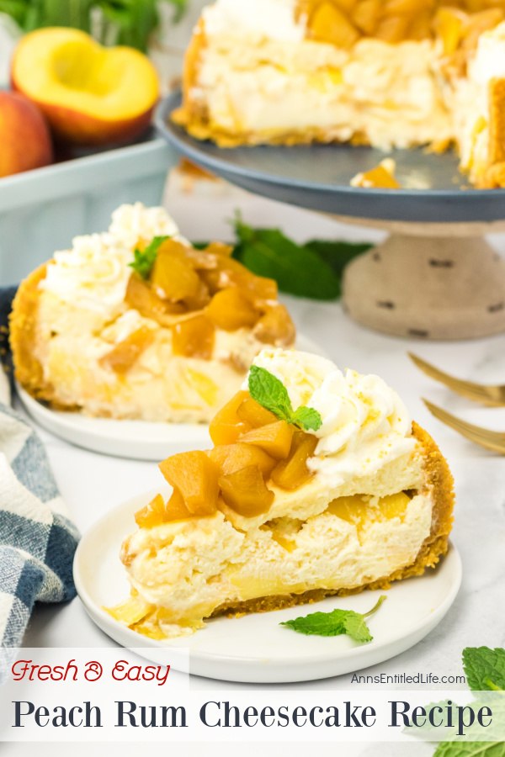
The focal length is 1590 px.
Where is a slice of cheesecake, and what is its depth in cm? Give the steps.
Pixel: (288, 500)
Opposite edges: (111, 609), (422, 430)
Apparent size = sqrt((422 - 111)**2 + (609 - 430)**2) = 359 px
Physical size ~ 13.4 cm
Depth = focal length * physical size / apparent size = 1590 * 13.4 / 359 = 59.3 cm
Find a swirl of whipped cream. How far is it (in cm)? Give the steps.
Pixel: (344, 413)
Opposite edges: (267, 349), (396, 458)
Apparent size = sqrt((396 - 267)**2 + (458 - 349)**2) = 169 px
Physical size ~ 6.4 cm
Depth = focal length * physical size / apparent size = 1590 * 6.4 / 169 = 60.2 cm
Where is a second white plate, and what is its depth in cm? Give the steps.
Pixel: (263, 631)
Opposite edges: (81, 597), (424, 634)
Apparent size = sqrt((424 - 81)**2 + (634 - 597)**2) = 345 px
Physical size ~ 12.6 cm
Depth = focal length * physical size / apparent size = 1590 * 12.6 / 345 = 58.1 cm
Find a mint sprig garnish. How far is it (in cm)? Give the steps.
Pixel: (336, 623)
Opposite edges: (281, 625), (376, 611)
Apparent size = sqrt((376 - 281)**2 + (625 - 611)**2) = 96 px
Physical size ~ 3.5 cm
Depth = focal length * physical size / apparent size = 1590 * 3.5 / 96 = 58.0 cm
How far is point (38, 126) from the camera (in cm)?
88.7
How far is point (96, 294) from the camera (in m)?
0.739
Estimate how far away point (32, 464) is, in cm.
68.9
